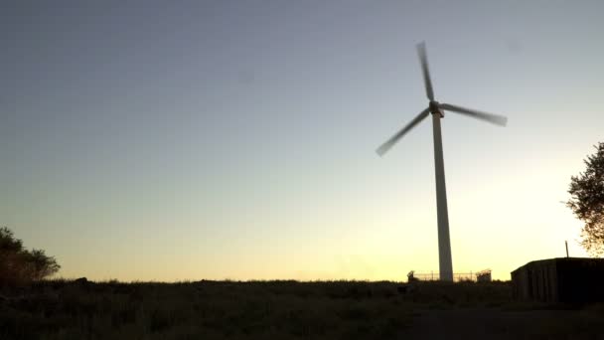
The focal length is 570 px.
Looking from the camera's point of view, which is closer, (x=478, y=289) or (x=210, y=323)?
(x=210, y=323)

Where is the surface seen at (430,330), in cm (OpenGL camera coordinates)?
(492, -614, -2192)

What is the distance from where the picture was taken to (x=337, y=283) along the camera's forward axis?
55062mm

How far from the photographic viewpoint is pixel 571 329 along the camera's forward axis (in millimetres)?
19000

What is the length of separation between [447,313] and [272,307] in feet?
29.9

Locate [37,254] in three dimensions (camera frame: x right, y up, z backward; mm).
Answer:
(-32084, -10173, -69438)

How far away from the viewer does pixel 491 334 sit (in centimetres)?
2000

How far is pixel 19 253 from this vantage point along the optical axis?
61.4 meters

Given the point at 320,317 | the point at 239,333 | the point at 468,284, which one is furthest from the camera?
the point at 468,284

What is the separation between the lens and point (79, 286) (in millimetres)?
34188

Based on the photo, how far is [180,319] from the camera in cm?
2288

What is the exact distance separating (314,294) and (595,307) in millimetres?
21685

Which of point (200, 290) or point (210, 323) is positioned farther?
point (200, 290)

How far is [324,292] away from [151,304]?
2212cm

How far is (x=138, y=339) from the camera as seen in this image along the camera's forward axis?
17.1m

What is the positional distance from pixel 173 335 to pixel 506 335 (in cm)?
1111

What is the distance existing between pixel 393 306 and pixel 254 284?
23802mm

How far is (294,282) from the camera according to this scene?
59812mm

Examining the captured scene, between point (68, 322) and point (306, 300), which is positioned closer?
point (68, 322)

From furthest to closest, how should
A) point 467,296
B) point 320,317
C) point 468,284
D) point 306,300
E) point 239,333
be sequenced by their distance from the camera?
point 468,284 > point 467,296 > point 306,300 > point 320,317 > point 239,333

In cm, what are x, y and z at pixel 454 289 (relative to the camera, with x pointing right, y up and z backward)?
(1267, -994, -4759)

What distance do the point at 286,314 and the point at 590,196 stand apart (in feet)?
58.6

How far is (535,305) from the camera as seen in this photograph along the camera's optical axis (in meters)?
30.6
